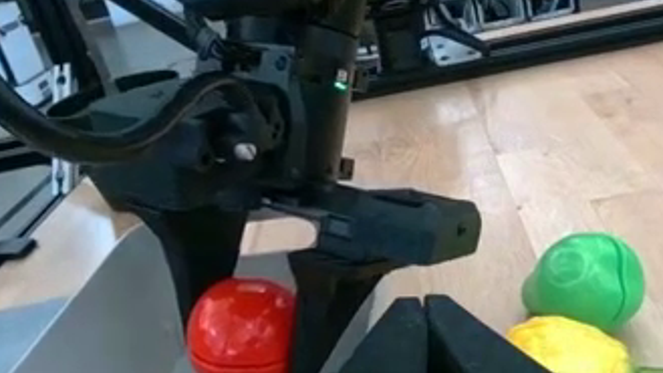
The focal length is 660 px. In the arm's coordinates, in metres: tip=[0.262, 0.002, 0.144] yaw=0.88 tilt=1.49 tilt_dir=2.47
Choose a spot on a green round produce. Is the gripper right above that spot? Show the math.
Green round produce: pixel (583, 281)
Going straight down, the gripper lands: below the image
Offset right in the image ≈ 0.073 m
Offset up in the image ≈ 0.175 m
Image right, in the arm's axes = (cos(yaw), sin(yaw)) = (cos(0.88), sin(0.88)) = (0.637, 0.771)
Image up, in the arm's axes = (-sin(yaw), cos(yaw)) = (-0.771, 0.637)
Move = offset right · image right + offset up · image up = 0.073 · (0.637, 0.771) + 0.175 · (-0.771, 0.637) = (-0.088, 0.168) m
Goal = tip + move = (0.262, 0.002) + (-0.088, 0.168) = (0.174, 0.170) m
Length of the move = √((-0.088)² + 0.168²) = 0.190 m
Lined up (within 0.02 m)? 0.190 ≥ 0.02, so no
